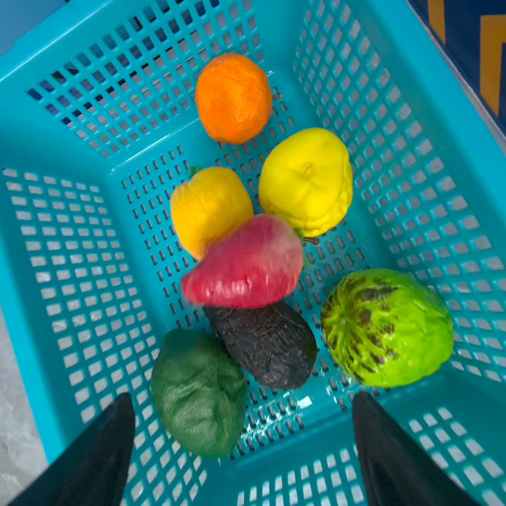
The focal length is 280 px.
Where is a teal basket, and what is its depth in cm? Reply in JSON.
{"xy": [23, 307], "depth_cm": 16.4}
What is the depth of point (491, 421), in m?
0.17
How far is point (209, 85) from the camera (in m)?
0.21
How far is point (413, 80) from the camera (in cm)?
13.7
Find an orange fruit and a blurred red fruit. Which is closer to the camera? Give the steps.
Orange fruit: pixel (233, 98), depth ~ 20.2 cm
Blurred red fruit: pixel (244, 262), depth ~ 14.3 cm
Compare the depths: 14.3 < 20.2
Closer to the camera: blurred red fruit
